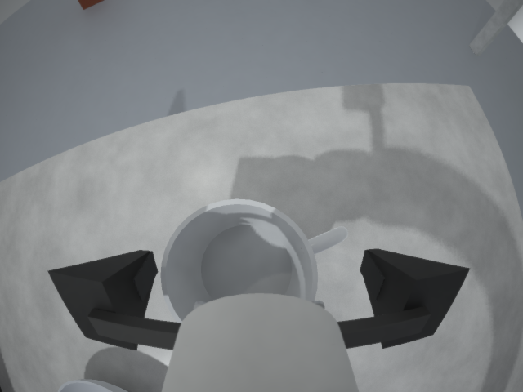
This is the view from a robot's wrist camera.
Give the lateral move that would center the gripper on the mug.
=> left 16 mm
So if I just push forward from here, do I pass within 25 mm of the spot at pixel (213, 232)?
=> no
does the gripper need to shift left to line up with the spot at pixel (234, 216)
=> yes
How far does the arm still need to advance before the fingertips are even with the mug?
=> 82 mm
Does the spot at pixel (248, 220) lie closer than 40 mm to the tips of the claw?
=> no
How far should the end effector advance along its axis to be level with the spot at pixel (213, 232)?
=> 76 mm
